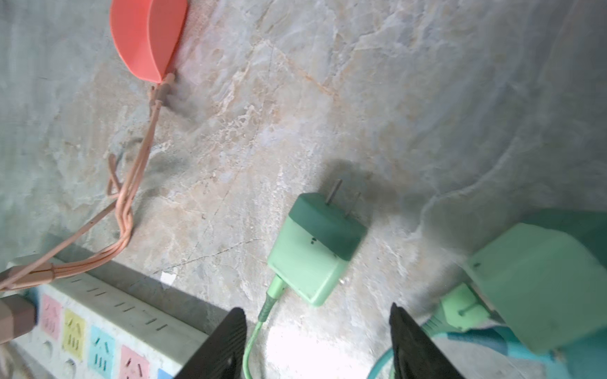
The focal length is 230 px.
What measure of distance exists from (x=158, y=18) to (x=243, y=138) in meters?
0.104

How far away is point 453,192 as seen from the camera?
11.8 cm

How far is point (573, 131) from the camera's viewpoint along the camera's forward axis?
3.87 inches

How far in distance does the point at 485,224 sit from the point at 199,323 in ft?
0.688

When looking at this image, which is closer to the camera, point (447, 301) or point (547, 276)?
point (547, 276)

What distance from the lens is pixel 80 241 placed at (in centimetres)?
27.4

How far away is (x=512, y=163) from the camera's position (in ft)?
0.354

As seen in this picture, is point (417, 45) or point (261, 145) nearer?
point (417, 45)

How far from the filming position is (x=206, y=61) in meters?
0.193

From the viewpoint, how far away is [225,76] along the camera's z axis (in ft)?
0.605

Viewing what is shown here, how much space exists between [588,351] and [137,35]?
322mm

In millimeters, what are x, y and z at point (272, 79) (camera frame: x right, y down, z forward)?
(-22, -73, 167)

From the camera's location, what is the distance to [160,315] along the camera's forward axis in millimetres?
204

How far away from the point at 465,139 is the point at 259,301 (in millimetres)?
160

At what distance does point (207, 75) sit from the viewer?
19.3cm

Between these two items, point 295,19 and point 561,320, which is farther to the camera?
point 295,19

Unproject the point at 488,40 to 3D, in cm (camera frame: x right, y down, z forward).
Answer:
(9.3, -7.1, 11.2)

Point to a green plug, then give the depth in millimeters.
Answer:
(315, 247), 120 millimeters
